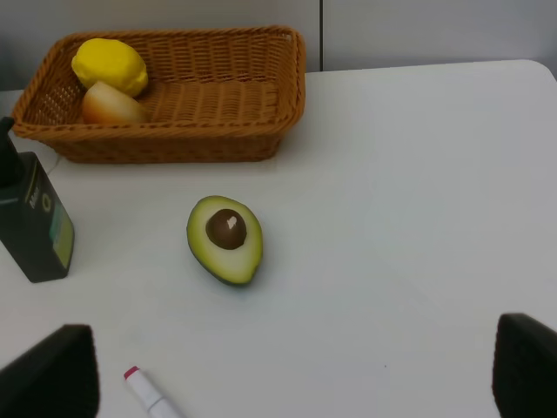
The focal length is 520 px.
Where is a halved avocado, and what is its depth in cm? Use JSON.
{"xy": [224, 235], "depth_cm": 44.1}
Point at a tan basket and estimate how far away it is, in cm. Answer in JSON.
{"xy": [223, 97], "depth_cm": 65.3}
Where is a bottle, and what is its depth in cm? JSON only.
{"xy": [36, 224], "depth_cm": 42.1}
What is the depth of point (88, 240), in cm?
50.6
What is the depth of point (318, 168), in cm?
55.5
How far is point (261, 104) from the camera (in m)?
0.64
